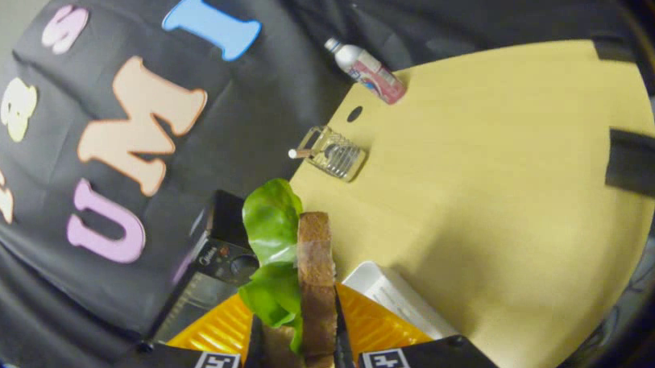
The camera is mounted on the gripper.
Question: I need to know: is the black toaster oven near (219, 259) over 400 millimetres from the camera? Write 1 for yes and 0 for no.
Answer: 0

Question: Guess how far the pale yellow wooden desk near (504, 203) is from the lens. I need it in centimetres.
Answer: 22.8 centimetres.

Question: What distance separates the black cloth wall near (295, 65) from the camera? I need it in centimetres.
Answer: Its depth is about 68.6 centimetres.

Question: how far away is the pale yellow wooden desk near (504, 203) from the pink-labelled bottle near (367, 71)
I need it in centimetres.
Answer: Somewhere around 35.3 centimetres.

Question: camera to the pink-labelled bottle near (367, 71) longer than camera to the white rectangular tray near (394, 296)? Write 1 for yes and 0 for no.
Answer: 1

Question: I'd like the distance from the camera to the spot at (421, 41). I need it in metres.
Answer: Its depth is about 0.739 metres.

